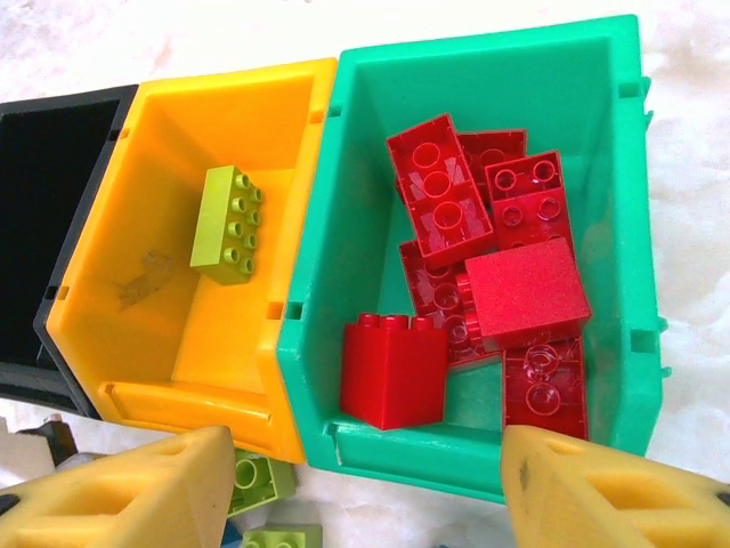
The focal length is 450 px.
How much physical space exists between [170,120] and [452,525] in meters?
0.26

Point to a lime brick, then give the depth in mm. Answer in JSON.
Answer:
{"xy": [228, 223], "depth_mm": 255}

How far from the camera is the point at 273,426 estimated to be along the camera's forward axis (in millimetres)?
188

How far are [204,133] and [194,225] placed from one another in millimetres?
56

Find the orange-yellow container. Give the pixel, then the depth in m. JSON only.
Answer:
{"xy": [194, 377], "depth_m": 0.260}

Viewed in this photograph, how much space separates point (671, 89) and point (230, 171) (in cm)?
24.4

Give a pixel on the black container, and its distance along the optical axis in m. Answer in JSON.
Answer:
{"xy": [46, 228], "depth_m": 0.311}

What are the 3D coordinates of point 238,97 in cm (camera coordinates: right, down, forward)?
(-6.5, -9.3, 23.0)

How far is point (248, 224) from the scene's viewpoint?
27.2 centimetres

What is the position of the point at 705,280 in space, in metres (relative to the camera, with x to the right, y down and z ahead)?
(0.151, 0.001, 0.197)

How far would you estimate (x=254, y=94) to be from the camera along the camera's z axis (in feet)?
0.74

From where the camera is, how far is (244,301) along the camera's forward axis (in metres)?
0.27

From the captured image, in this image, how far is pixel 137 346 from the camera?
0.792 ft

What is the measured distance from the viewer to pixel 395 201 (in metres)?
0.25

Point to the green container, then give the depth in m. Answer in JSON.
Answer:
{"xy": [456, 456], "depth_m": 0.165}

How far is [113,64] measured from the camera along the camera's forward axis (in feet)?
1.33

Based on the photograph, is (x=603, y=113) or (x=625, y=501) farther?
(x=603, y=113)

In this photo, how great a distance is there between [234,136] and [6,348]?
20.2 centimetres

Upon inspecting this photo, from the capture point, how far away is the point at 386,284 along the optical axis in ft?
0.79

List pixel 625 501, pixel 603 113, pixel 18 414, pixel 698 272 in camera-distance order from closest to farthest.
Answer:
pixel 625 501 → pixel 603 113 → pixel 698 272 → pixel 18 414

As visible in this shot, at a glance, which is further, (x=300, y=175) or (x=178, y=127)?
(x=178, y=127)
